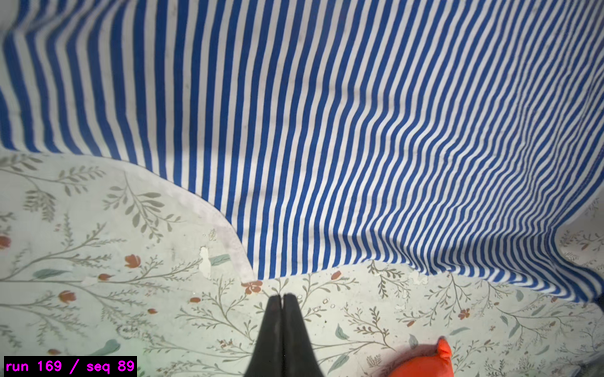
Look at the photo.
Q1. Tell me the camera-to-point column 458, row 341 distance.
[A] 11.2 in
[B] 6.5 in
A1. A

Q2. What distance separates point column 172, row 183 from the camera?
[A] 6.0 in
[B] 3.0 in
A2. A

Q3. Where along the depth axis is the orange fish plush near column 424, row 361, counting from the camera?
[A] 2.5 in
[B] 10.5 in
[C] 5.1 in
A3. B

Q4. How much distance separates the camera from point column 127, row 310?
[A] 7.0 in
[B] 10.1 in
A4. A

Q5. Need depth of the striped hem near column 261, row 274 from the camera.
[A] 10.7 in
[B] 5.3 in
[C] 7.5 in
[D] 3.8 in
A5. C

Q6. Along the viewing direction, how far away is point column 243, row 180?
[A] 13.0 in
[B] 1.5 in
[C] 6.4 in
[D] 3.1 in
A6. C

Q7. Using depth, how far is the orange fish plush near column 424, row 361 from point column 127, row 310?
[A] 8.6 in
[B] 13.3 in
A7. B

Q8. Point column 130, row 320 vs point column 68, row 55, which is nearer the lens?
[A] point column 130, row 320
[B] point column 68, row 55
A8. B

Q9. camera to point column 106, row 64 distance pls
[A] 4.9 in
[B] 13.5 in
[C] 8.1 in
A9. A

